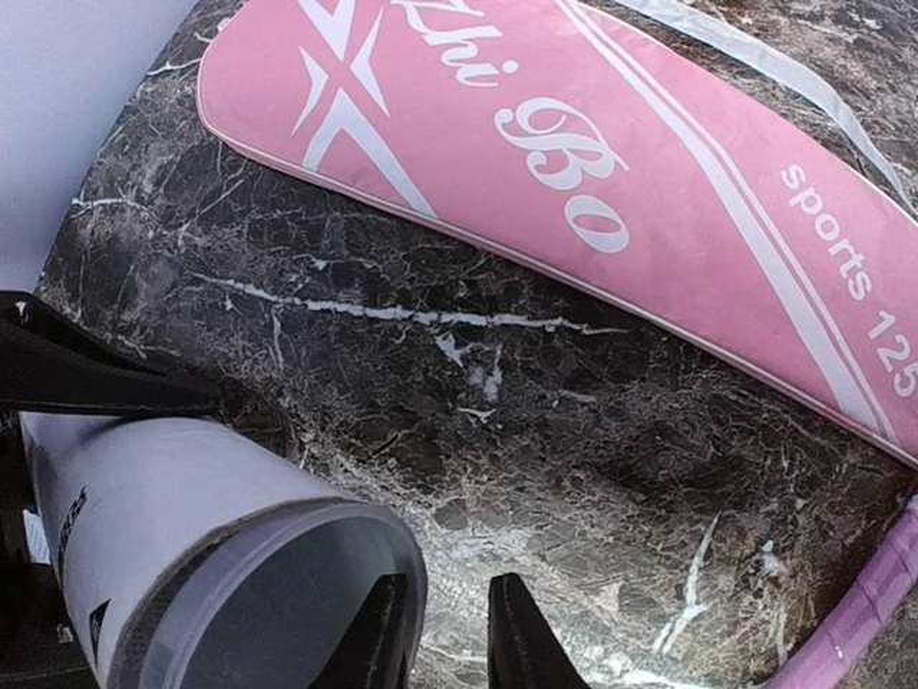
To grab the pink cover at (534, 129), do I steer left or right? Looks like right.
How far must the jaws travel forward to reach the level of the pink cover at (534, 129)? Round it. Something like 8 in.
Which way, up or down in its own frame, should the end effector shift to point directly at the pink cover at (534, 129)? Move the gripper up.
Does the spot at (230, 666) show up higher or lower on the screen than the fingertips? The spot at (230, 666) is lower in the camera image.
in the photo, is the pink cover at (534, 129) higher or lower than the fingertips The pink cover at (534, 129) is higher in the photo.
